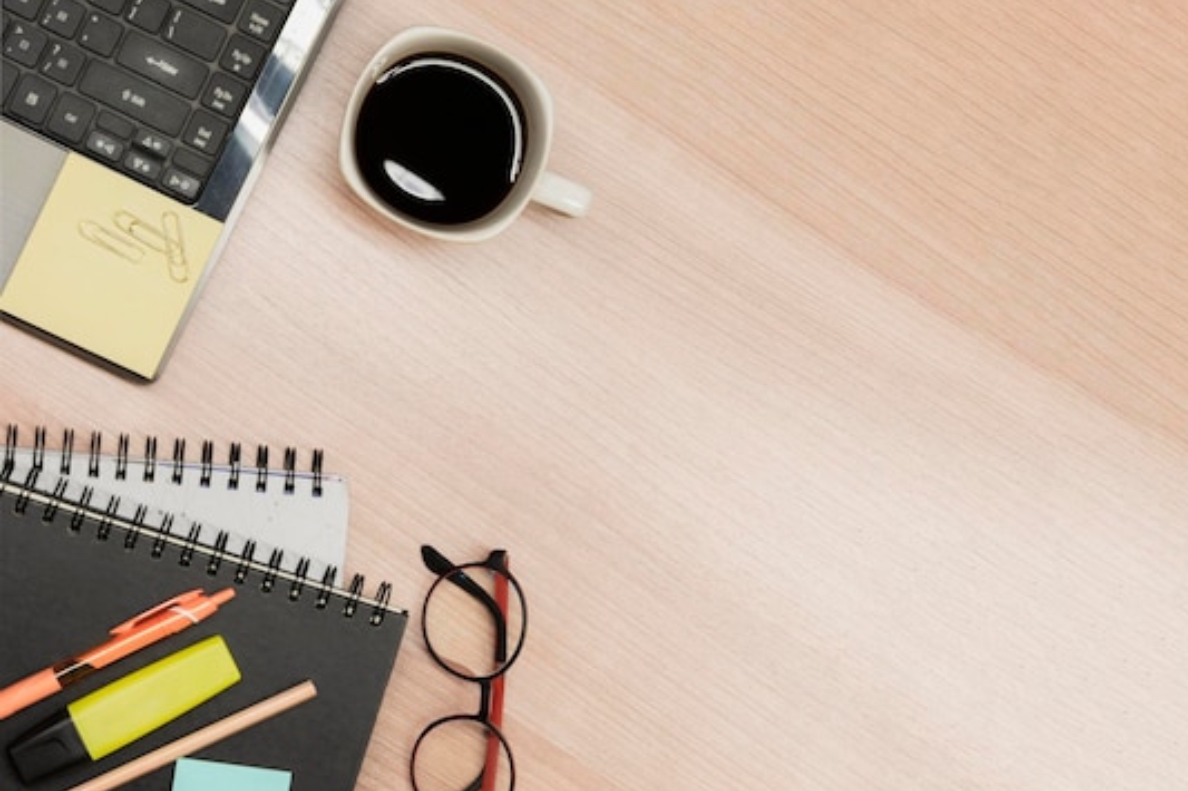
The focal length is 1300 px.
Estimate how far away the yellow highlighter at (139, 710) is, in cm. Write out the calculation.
Opposite edges: (11, 767), (234, 657)
Real size ≈ 13.2 cm
Size in pixels = √((234 - 11)² + (767 - 657)²) = 249 px
Distance from the camera = focal length × real size / size in pixels = 1300 × 13.2 / 249 = 68.9 cm
